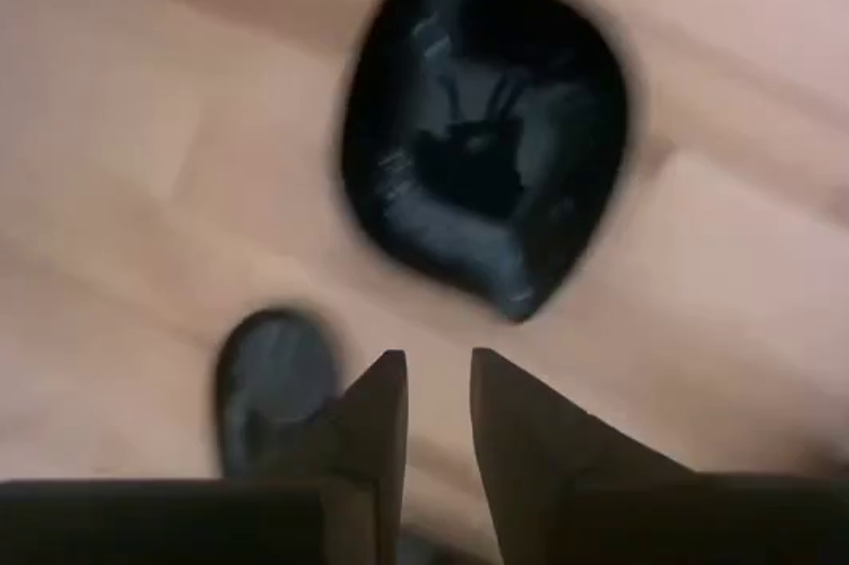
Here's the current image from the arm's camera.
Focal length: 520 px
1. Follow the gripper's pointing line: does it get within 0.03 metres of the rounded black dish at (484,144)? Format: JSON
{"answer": false}
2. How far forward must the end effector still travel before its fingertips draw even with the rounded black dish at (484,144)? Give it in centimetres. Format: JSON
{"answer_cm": 7.5}
